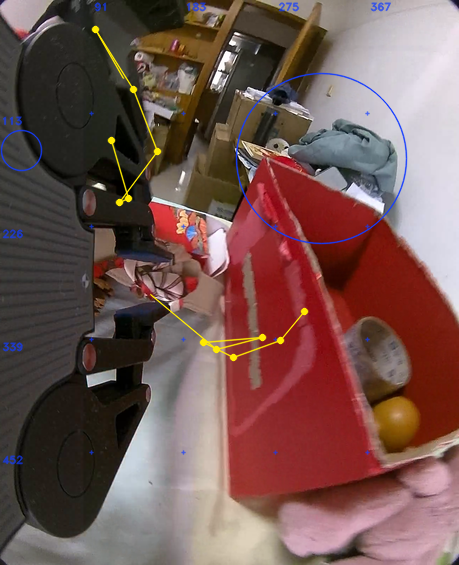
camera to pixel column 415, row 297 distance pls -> 22.9 cm
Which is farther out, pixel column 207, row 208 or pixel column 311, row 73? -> Pixel column 311, row 73
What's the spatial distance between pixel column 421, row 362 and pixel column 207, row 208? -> 134.7 cm
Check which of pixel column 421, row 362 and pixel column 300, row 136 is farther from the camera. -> Pixel column 300, row 136
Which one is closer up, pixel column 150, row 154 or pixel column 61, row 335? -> Pixel column 61, row 335
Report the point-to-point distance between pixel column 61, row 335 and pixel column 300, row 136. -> 133.6 cm
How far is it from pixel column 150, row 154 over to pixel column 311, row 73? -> 161.9 cm
